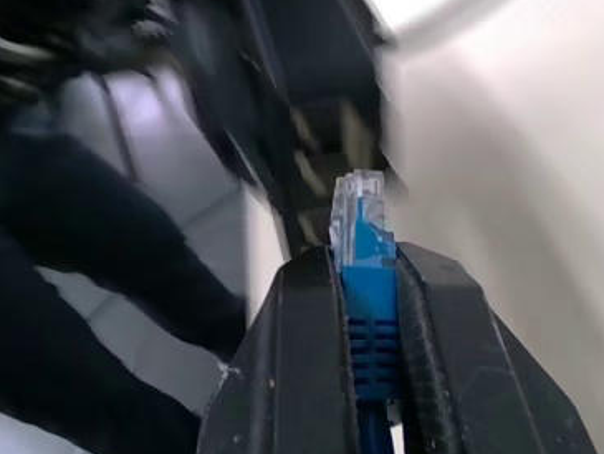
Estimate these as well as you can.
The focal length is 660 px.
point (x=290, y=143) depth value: 12 cm
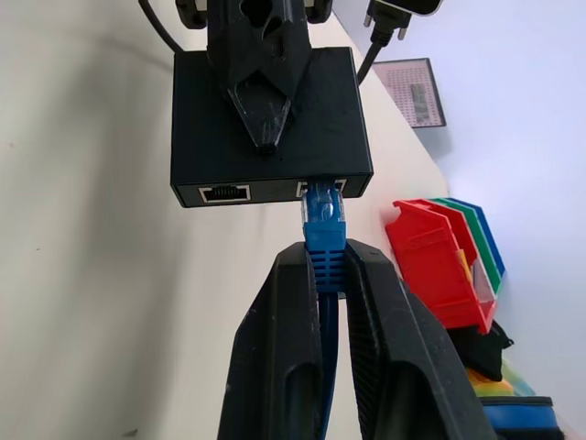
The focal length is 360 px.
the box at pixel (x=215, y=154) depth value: 11 cm
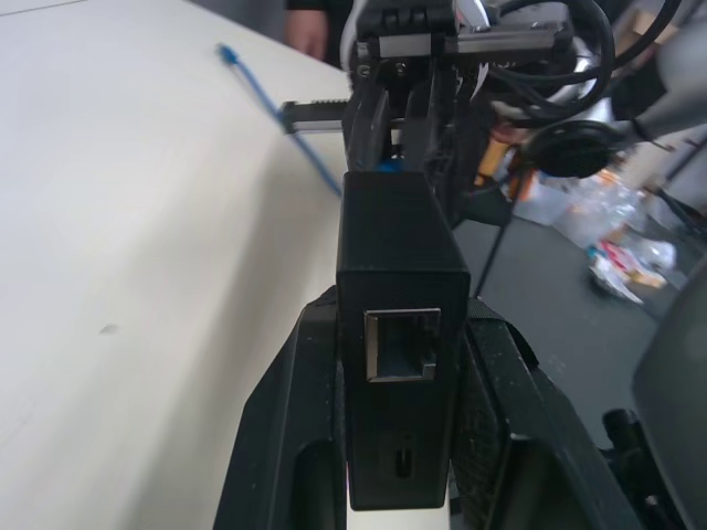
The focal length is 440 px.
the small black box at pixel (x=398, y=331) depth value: 7 cm
